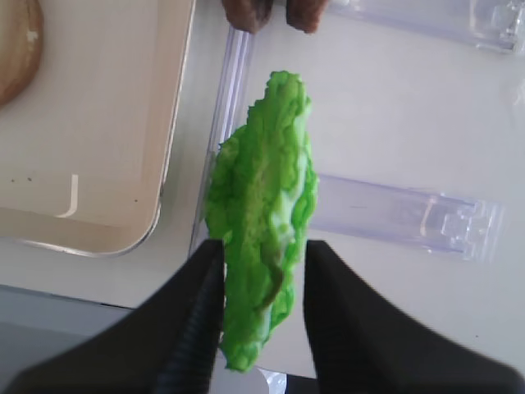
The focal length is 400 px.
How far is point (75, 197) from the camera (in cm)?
23.5
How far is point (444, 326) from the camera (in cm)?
25.9
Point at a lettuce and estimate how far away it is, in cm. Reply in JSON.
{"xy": [265, 213], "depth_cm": 12.1}
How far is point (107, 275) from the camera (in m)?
0.243
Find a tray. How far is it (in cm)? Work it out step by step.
Position in the image: (123, 165)
Endpoints: (5, 105), (172, 133)
Size in pixels = √((172 - 5)² + (133 - 105)²) = 169 px
Actual size ≈ 9.8 cm
Depth = focal length × actual size / size in pixels = 400 × 9.8 / 169 = 23.2 cm
